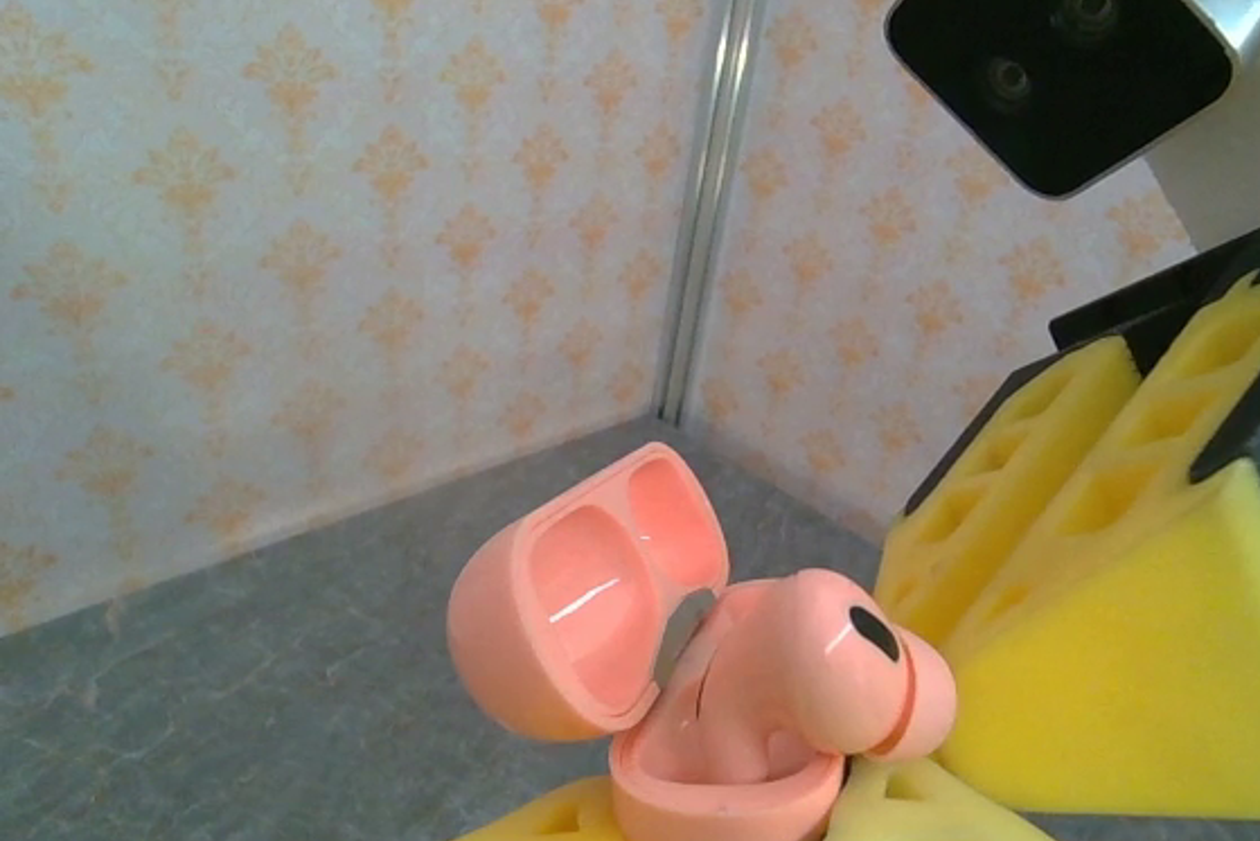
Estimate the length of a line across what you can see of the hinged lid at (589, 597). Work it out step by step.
Actual size ~ 2.1 cm
Endpoints: (537, 508), (650, 700)
Size in the image = sqrt((650 - 537)**2 + (700 - 508)**2) = 223 px
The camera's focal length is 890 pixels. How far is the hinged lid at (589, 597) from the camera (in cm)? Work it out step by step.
Distance = focal length * actual size / size in the image = 890 * 2.1 / 223 = 8.4 cm
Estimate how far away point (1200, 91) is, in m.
0.117
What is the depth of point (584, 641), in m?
0.085
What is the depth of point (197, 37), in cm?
52.4
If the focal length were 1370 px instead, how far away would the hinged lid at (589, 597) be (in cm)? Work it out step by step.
Distance = focal length * actual size / size in the image = 1370 * 2.1 / 223 = 12.9 cm
